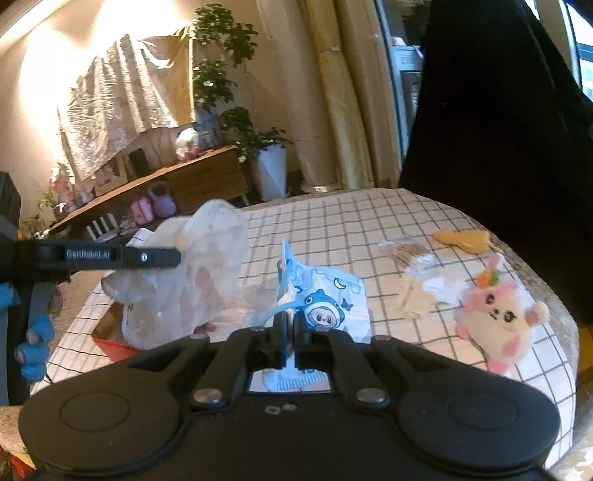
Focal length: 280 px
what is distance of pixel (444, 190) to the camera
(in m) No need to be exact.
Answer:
It's about 0.55 m away.
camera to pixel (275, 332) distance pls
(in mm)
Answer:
The depth is 103 mm.
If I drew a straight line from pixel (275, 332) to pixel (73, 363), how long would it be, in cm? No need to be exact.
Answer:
Just about 54 cm.
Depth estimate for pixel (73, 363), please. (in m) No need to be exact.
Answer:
Somewhere near 0.38 m.
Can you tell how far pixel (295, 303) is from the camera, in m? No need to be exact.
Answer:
0.13 m.
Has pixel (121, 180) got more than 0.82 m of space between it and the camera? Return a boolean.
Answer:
True
